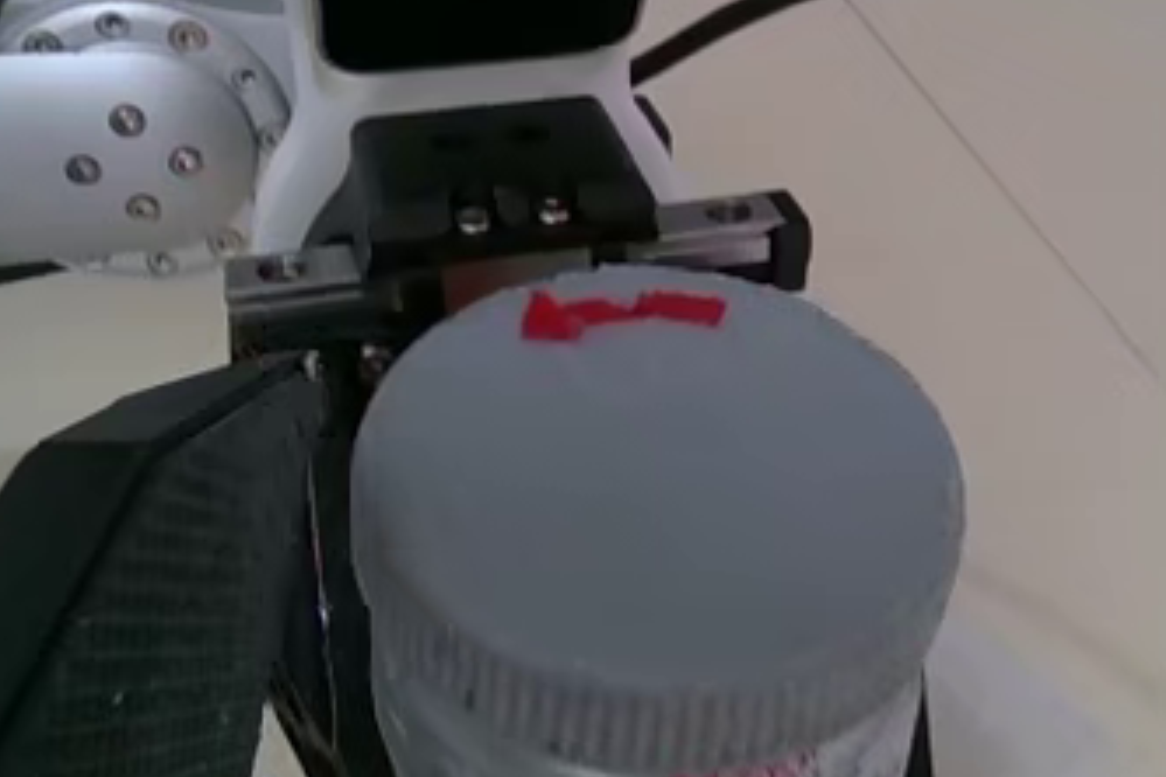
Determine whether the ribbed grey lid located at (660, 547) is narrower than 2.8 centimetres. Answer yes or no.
No.

